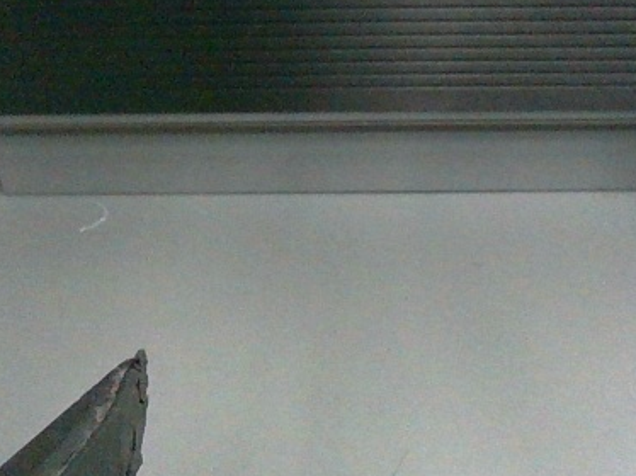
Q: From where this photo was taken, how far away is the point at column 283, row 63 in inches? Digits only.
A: 45.6
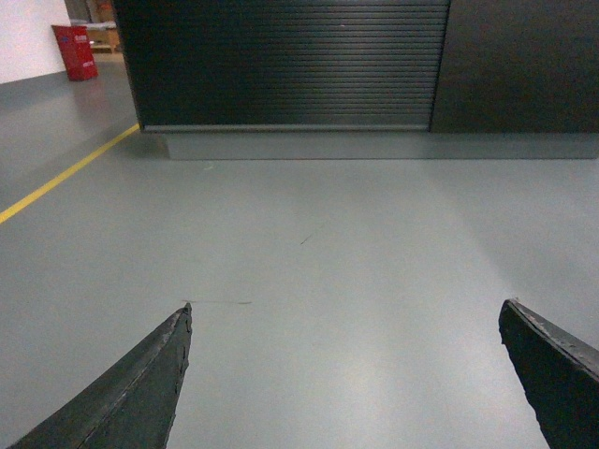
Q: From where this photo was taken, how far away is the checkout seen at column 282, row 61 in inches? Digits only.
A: 62.5
